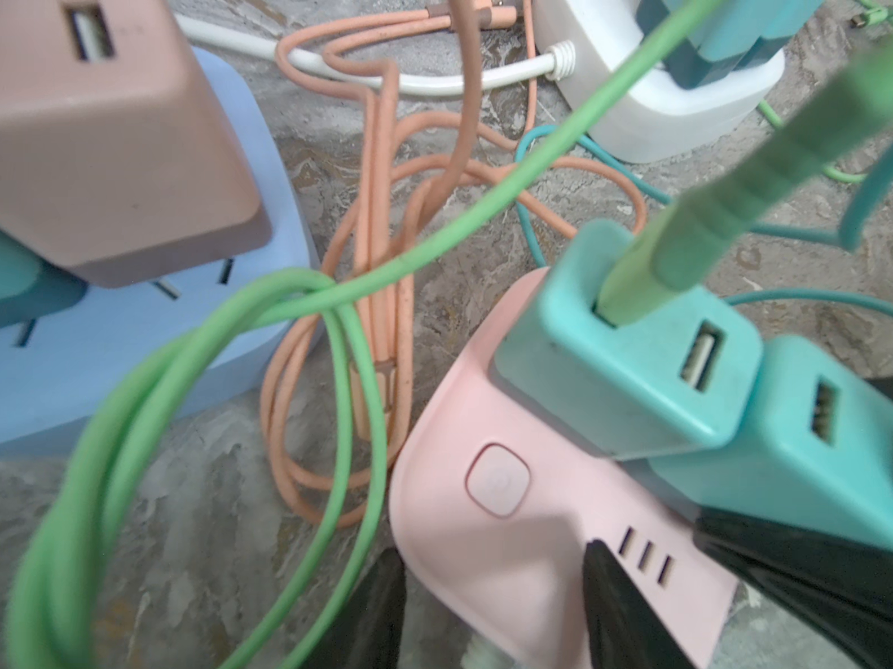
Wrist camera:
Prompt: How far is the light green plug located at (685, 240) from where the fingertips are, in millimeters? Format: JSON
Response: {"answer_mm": 82}

